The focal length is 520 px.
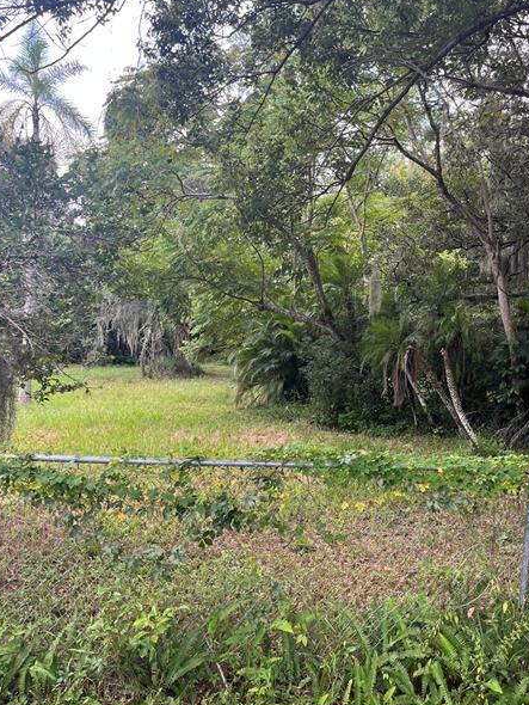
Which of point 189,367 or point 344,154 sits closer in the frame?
point 344,154

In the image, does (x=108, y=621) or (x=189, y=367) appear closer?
(x=108, y=621)

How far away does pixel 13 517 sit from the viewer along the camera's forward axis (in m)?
2.95

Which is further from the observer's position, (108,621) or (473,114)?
(473,114)

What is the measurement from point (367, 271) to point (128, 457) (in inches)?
212

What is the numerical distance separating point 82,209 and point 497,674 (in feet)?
12.4

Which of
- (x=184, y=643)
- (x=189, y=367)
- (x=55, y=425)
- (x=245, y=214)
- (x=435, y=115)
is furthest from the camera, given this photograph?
(x=189, y=367)

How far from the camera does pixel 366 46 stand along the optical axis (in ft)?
12.9

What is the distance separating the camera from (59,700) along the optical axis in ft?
6.25

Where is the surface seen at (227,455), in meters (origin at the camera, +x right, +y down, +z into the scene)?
(-0.16, 0.46, 2.35)

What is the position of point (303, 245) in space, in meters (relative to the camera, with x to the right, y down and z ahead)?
(0.45, -1.20, 5.83)

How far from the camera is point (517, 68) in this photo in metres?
4.34

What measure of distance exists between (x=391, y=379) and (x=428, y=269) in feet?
4.86

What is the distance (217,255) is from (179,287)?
688 mm

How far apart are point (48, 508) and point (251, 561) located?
0.87 meters

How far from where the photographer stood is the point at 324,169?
200 inches

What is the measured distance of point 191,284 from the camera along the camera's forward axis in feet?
24.3

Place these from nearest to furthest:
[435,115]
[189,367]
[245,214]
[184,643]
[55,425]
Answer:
[184,643]
[245,214]
[435,115]
[55,425]
[189,367]

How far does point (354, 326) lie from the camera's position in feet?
26.0

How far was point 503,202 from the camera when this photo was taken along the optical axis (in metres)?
5.51

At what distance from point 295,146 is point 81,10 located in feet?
6.62

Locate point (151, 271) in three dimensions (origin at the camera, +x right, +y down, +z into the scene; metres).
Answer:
(-1.38, -0.99, 6.48)

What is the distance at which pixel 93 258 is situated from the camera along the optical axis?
399 cm
